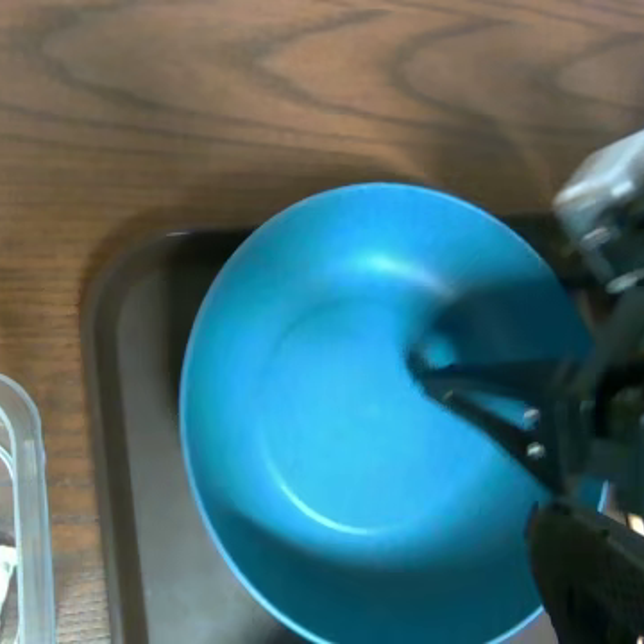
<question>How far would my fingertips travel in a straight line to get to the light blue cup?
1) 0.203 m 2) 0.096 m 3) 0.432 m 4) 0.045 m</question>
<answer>1</answer>
